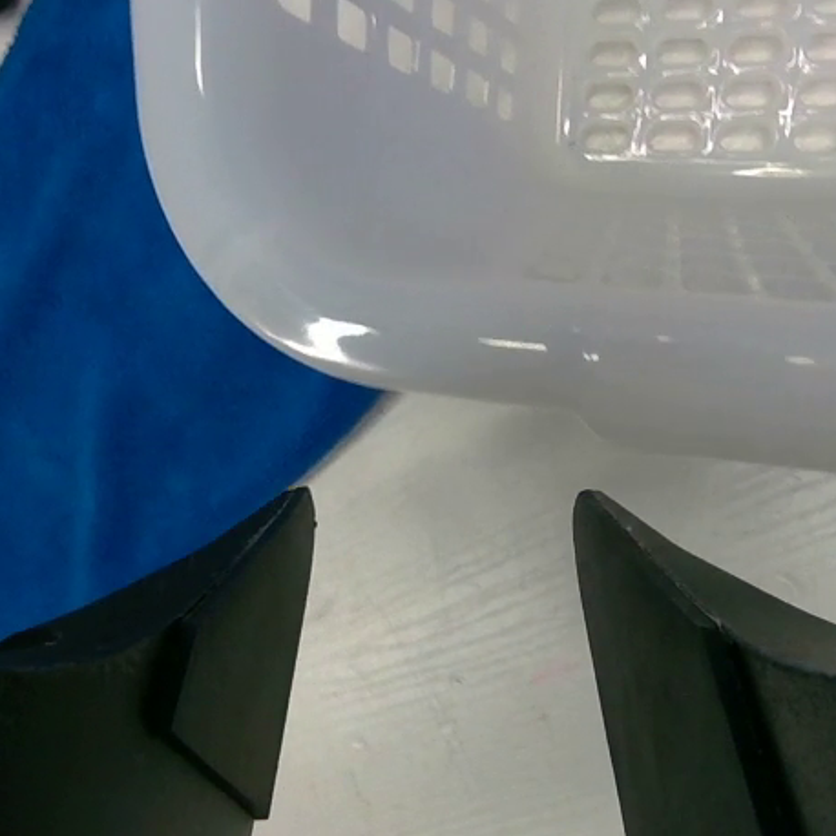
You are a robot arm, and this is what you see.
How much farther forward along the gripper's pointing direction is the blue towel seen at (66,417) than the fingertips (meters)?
0.065 meters along the approach axis.
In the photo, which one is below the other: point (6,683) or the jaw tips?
In the photo, point (6,683) is below the jaw tips.
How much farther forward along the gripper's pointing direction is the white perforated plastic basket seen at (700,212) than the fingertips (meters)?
0.052 meters along the approach axis.
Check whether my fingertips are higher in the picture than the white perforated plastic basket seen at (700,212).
No.
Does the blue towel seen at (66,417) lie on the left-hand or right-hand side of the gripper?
Left!
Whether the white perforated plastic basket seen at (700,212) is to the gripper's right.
yes
